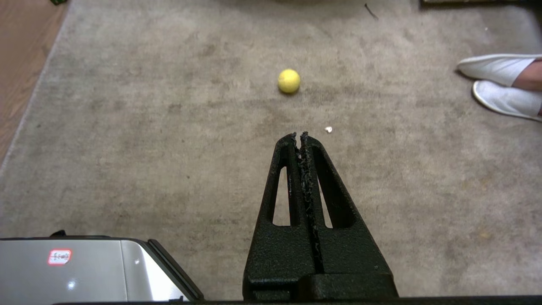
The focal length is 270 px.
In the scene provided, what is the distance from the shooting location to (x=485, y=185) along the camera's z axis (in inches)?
26.51

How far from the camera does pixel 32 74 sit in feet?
2.700

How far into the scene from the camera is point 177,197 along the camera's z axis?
66.2cm

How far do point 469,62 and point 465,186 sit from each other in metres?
0.362

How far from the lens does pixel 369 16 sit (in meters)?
0.900

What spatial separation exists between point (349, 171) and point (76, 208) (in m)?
0.667

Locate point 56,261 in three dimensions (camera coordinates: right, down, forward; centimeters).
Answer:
(-29.8, 15.6, 38.3)

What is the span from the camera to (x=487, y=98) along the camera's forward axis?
2.457ft

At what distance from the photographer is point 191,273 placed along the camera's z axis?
1.942 ft

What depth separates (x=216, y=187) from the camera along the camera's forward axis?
2.205 ft

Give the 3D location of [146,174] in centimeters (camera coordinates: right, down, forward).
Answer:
(-30.8, 6.0, 68.7)

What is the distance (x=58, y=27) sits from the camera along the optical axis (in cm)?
89.8

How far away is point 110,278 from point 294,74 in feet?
1.980

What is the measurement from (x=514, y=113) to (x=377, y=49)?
0.411 meters

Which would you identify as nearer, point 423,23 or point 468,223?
point 468,223

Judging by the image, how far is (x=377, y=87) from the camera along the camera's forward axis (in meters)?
0.789

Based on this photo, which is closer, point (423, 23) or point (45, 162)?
point (45, 162)

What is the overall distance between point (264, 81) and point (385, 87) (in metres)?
0.352

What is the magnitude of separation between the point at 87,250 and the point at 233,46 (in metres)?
0.674

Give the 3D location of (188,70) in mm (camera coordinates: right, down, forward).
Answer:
(-242, -240, 818)

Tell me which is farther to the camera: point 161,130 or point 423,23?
point 423,23
